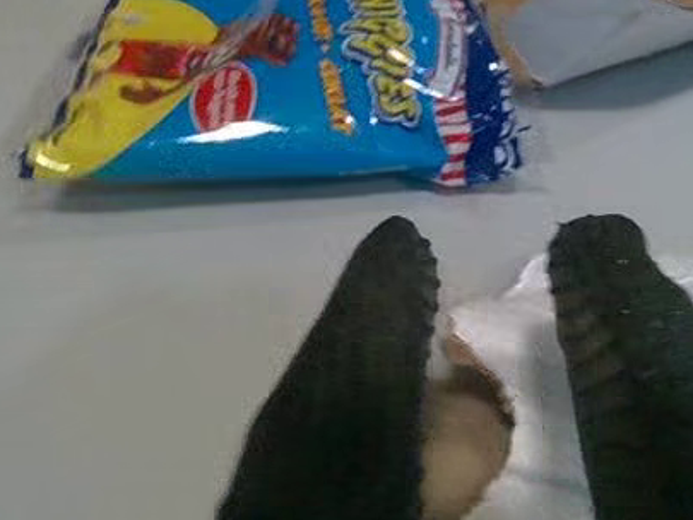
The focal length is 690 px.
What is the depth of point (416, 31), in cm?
22.2
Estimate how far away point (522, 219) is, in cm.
20.4
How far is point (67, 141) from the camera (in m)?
0.193
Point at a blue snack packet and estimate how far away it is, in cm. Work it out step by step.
Position in the image: (278, 69)
Edge pixels: (79, 66), (508, 72)
Size in the image = √((508 − 79)² + (72 − 66)²) = 429 px
True size ≈ 14.0 cm
Depth = focal length × true size ÷ size in the image = 690 × 14.0 ÷ 429 = 22.5 cm
